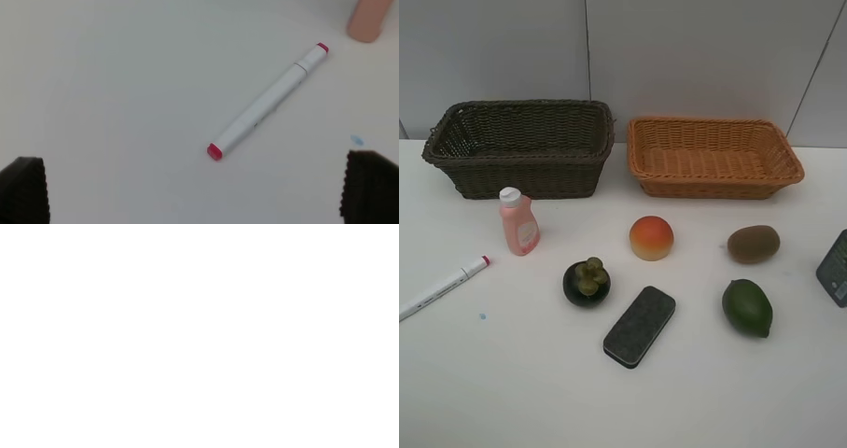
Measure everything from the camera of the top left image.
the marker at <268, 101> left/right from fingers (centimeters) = 6.9 to the right
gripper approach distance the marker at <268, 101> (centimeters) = 23.6
